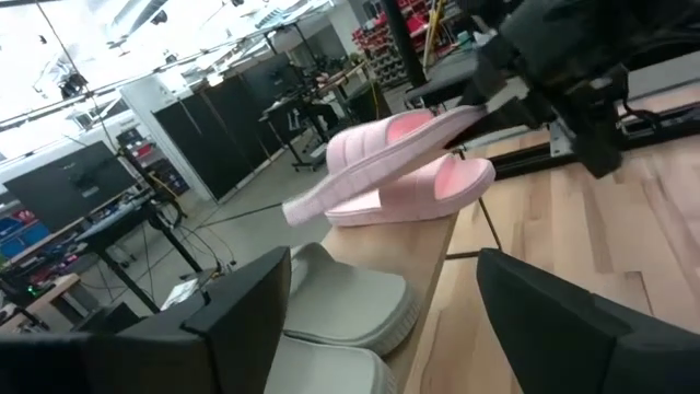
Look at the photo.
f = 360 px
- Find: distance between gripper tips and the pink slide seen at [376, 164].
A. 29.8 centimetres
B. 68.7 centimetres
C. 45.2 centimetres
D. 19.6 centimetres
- D.
